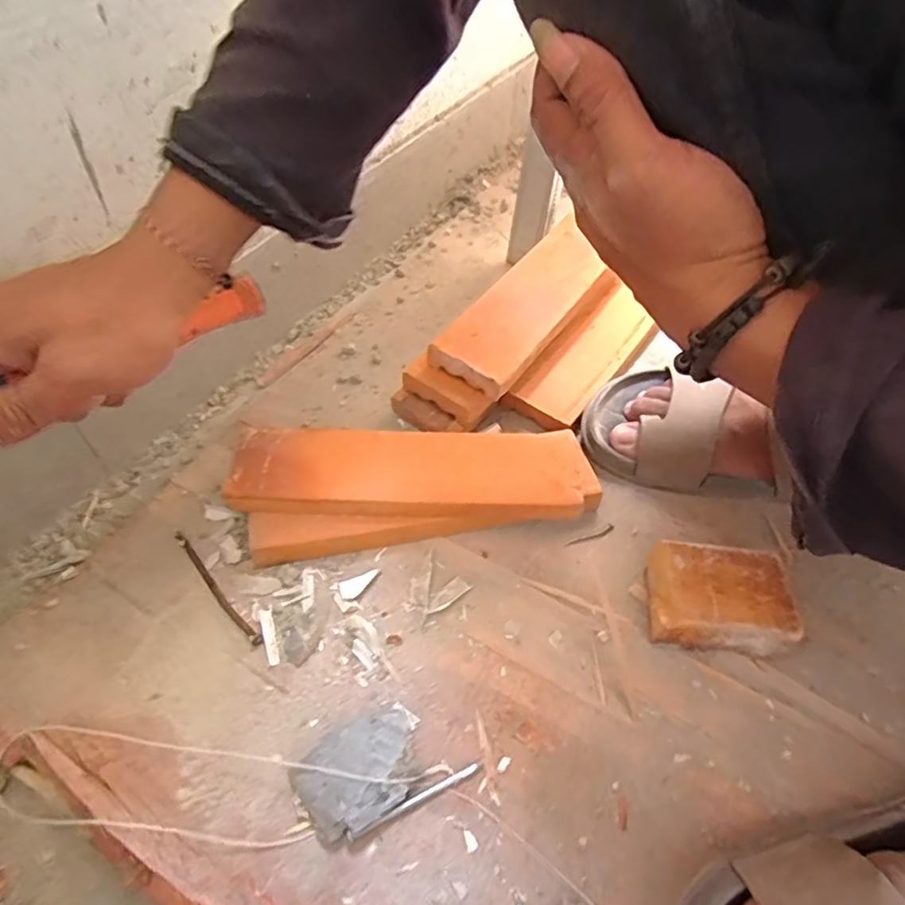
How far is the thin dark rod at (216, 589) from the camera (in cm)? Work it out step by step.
Opposite edges: (174, 534), (259, 645)
Real size ≈ 8.5 cm
Apparent size = √((259 − 174)² + (645 − 534)²) = 140 px
Focal length ≈ 590 px
Depth = focal length × real size ÷ apparent size = 590 × 8.5 ÷ 140 = 35.8 cm
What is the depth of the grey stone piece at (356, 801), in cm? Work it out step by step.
Opposite edges: (296, 796), (413, 722)
Real size ≈ 6.9 cm
Apparent size = √((413 − 296)² + (796 − 722)²) = 138 px
Depth = focal length × real size ÷ apparent size = 590 × 6.9 ÷ 138 = 29.5 cm
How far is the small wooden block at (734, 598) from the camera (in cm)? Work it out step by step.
Opposite edges: (646, 590), (797, 607)
Real size ≈ 9.0 cm
Apparent size = √((797 − 646)² + (607 − 590)²) = 152 px
Depth = focal length × real size ÷ apparent size = 590 × 9.0 ÷ 152 = 34.9 cm
